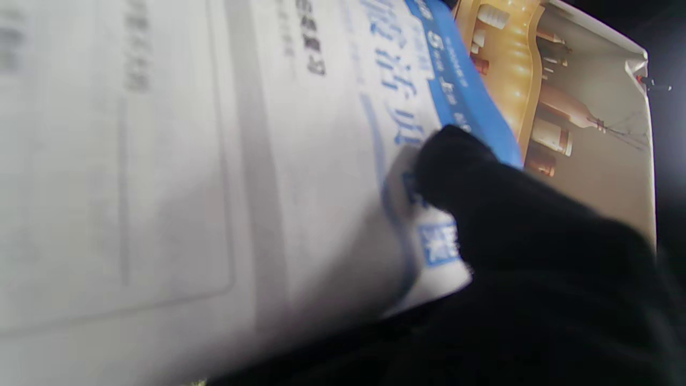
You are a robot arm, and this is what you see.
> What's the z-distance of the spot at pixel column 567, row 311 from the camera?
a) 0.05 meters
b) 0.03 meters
a
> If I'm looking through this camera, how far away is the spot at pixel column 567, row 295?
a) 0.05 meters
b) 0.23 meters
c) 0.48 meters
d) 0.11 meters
a
